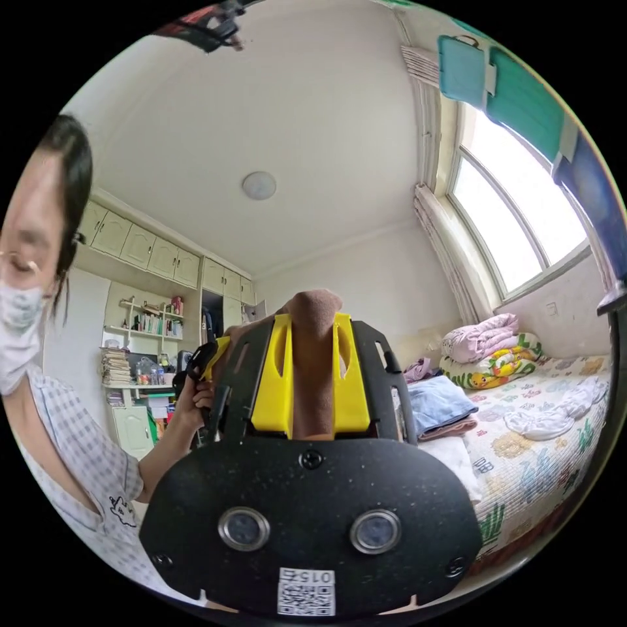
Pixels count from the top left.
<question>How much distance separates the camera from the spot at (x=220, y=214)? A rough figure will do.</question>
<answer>Maybe 2.4 m.</answer>
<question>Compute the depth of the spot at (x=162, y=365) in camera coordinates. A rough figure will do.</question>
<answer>Approximately 2.2 m.</answer>
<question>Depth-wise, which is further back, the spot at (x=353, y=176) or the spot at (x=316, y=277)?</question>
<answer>The spot at (x=316, y=277), by depth.</answer>
